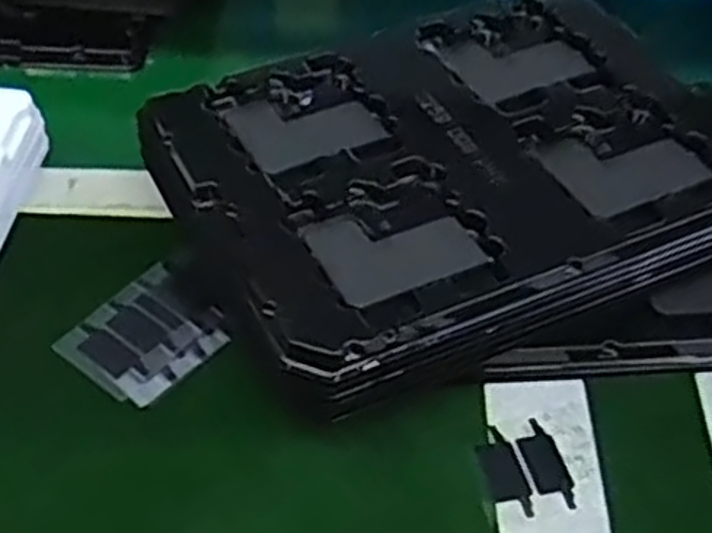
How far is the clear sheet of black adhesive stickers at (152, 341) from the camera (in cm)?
50.9
